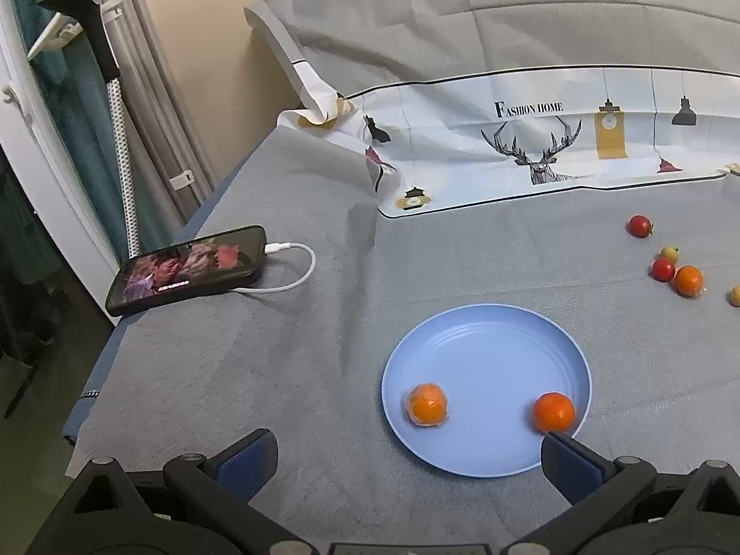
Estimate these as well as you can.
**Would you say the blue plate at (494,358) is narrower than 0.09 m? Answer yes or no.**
no

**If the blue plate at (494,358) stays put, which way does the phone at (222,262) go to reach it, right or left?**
right

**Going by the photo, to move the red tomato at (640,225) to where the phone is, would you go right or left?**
left

